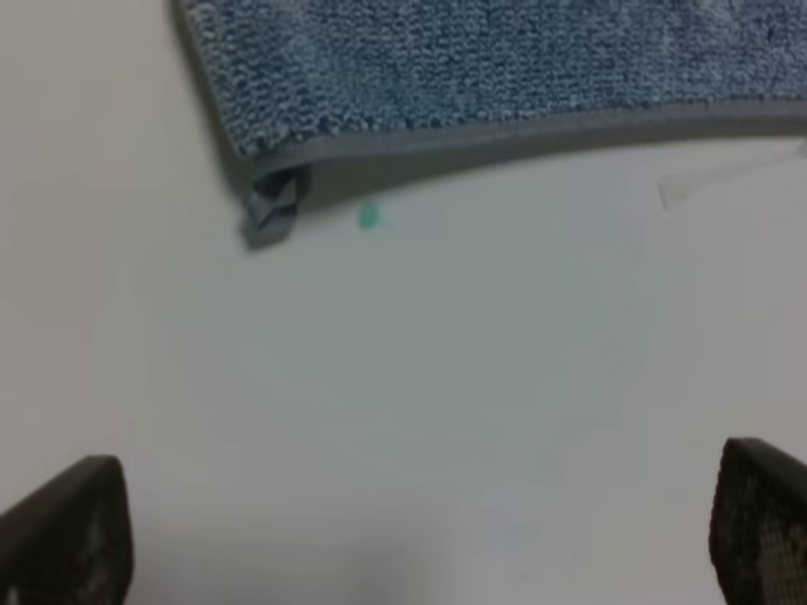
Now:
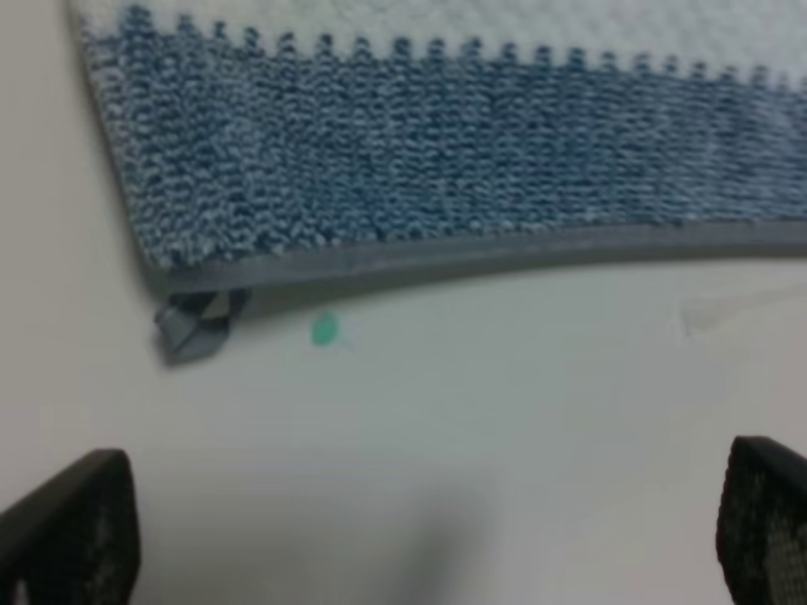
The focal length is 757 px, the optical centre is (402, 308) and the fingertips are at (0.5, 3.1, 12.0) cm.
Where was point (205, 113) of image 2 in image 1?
[274, 30]
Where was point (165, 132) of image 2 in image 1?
[247, 47]
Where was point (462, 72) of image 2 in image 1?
out of view
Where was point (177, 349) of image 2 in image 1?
[260, 226]
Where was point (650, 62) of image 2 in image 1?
out of view
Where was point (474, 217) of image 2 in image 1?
[481, 108]
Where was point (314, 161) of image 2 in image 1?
[354, 69]
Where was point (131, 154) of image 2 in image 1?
[223, 67]
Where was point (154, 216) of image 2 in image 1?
[242, 112]
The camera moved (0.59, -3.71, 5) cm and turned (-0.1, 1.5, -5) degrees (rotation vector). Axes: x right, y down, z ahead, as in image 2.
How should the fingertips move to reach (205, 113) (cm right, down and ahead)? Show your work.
In image 1: (274, 30)
Lens distortion: small
With the camera's turn undone = (274, 30) rotated by (0.1, -1.5, 5) degrees = (278, 16)
Parallax in y = 16 - 113 = -97 px
Pixels from centre = 16 - 308 = -292 px
Depth = (focal length * move down - pixels from centre * move ahead) / parallax = (757 * (-3.71) - (-292) * 5) / (-97) = (-2808.47 - (-1460)) / (-97) = -1348.47 / (-97) = 13.9 cm
Right of the camera = (x - centre x) * depth / focal length = (205 - 402) * 13.9 / 757 = -3.6 cm
Down from the camera = (y - centre y) * depth / focal length = (113 - 308) * 13.9 / 757 = -3.6 cm
From the fingertips = (right, down, depth) - fingertips = (-3.6, -3.6, 13.9) - (0.5, 3.1, 12.0) = (-4.1, -6.7, 1.9) cm
Would the fingertips close on that exact spot? no
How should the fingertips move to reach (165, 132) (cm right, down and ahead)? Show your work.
In image 1: (247, 47)
Lens distortion: small
With the camera's turn undone = (247, 47) rotated by (0.1, -1.5, 5) degrees = (250, 31)
Parallax in y = 31 - 132 = -101 px
Pixels from centre = 31 - 308 = -277 px
Depth = (focal length * move down - pixels from centre * move ahead) / parallax = (757 * (-3.71) - (-277) * 5) / (-101) = (-2808.47 - (-1385)) / (-101) = -1423.47 / (-101) = 14.1 cm
Right of the camera = (x - centre x) * depth / focal length = (165 - 402) * 14.1 / 757 = -4.4 cm
Down from the camera = (y - centre y) * depth / focal length = (132 - 308) * 14.1 / 757 = -3.3 cm
From the fingertips = (right, down, depth) - fingertips = (-4.4, -3.3, 14.1) - (0.5, 3.1, 12.0) = (-4.9, -6.4, 2.1) cm
Would the fingertips close on that exact spot? no
